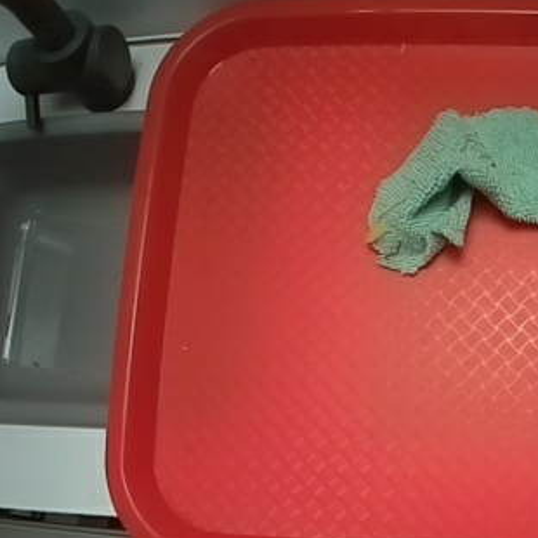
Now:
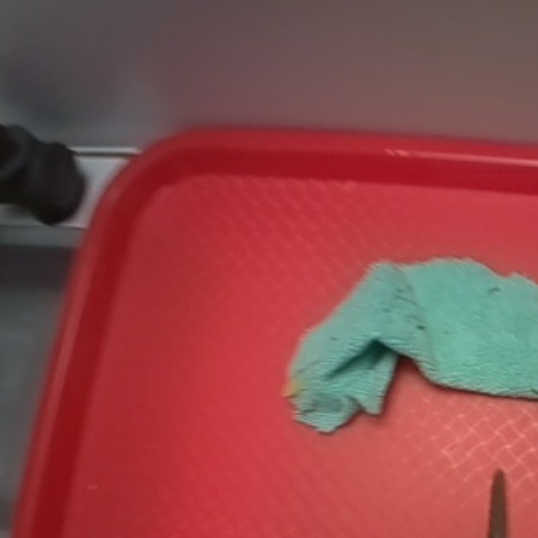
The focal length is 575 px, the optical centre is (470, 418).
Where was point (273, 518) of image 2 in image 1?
[367, 357]
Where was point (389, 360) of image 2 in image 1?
[466, 197]
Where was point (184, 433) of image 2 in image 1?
[271, 288]
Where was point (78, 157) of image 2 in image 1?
[128, 44]
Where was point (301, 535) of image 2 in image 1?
[395, 371]
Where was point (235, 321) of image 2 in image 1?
[307, 181]
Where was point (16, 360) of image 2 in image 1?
[84, 242]
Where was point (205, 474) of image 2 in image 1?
[296, 324]
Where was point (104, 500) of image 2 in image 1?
[199, 359]
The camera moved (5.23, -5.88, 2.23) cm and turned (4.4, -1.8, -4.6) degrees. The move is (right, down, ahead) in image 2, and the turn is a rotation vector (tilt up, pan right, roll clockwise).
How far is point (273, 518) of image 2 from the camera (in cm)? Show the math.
Same point in image 1: (367, 357)
Lens distortion: small
With the camera's turn undone = (367, 357) rotated by (-4.4, 1.8, 4.6) degrees = (389, 394)
Shift in y = 394 - 518 = -124 px
Pixels from centre = 394 - 418 = -24 px
Depth = (focal length · move down - pixels from centre · move ahead) / shift = (575 · (-5.88) - (-24) · 2.23) / (-124) = (-3381 - (-53.52)) / (-124) = -3327.48 / (-124) = 26.8 cm
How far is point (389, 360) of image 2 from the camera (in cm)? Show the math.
Same point in image 1: (466, 197)
Lens distortion: small
With the camera's turn undone = (466, 197) rotated by (-4.4, 1.8, 4.6) degrees = (499, 247)
Shift in y = 247 - 360 = -113 px
Pixels from centre = 247 - 418 = -171 px
Depth = (focal length · move down - pixels from centre · move ahead) / shift = (575 · (-5.88) - (-171) · 2.23) / (-113) = (-3381 - (-381.33)) / (-113) = -2999.67 / (-113) = 26.5 cm
